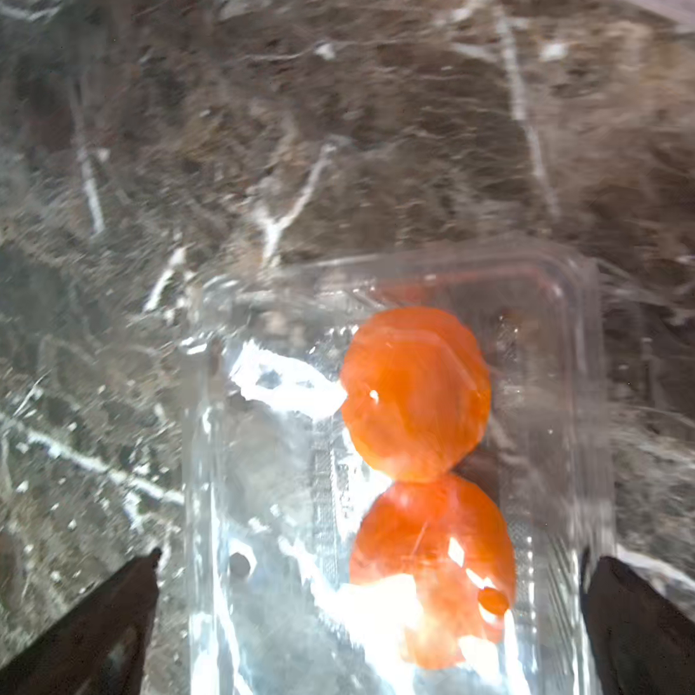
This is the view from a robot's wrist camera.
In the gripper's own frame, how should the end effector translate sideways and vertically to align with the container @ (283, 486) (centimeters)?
You'd move 4.3 centimeters to the left and 6.7 centimeters down.
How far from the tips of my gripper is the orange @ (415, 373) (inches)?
2.5 inches.
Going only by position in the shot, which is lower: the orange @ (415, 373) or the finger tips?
In the shot, the finger tips appear lower than the orange @ (415, 373).
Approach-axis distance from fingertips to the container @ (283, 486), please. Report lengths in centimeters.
About 9.2 centimeters, forward only.
